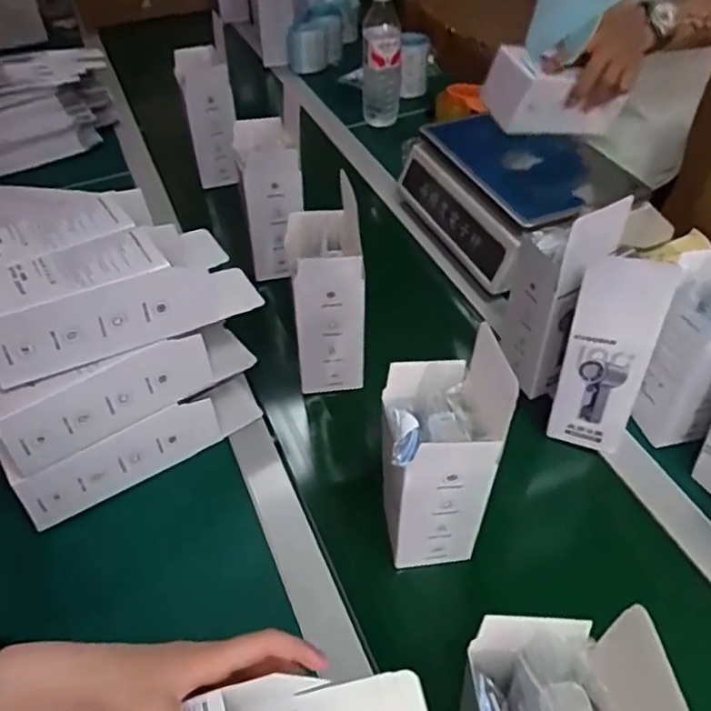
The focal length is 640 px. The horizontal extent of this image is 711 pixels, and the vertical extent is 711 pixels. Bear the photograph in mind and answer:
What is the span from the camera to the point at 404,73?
1.14 meters

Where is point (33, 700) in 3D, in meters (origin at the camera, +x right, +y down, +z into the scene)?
(-0.178, 0.191, 0.351)

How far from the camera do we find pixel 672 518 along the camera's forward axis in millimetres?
640

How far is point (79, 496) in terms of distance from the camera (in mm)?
611

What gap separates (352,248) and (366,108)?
2.274 ft

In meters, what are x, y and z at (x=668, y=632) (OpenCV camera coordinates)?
(0.334, 0.296, 0.679)

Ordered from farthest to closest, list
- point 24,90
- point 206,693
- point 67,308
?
point 24,90 > point 67,308 > point 206,693

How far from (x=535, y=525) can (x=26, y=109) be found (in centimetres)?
99.9

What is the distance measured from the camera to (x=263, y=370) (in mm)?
967

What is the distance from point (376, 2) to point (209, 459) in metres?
0.78

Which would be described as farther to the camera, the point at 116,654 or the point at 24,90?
the point at 24,90

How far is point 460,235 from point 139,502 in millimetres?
511

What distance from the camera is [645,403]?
658 millimetres

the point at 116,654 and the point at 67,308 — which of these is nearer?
the point at 116,654

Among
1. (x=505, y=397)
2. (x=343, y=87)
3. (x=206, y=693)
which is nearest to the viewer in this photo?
(x=206, y=693)

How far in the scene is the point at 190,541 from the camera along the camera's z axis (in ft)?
2.22

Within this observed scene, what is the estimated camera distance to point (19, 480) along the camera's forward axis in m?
0.56

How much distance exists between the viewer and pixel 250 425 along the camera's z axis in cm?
70.3

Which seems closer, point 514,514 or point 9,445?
point 9,445

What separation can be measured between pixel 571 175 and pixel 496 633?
645 mm

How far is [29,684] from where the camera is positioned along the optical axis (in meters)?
0.35

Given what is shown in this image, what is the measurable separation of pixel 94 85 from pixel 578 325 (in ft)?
3.16

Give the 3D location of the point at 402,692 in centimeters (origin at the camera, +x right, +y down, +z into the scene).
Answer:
(2.8, 20.1, 38.0)
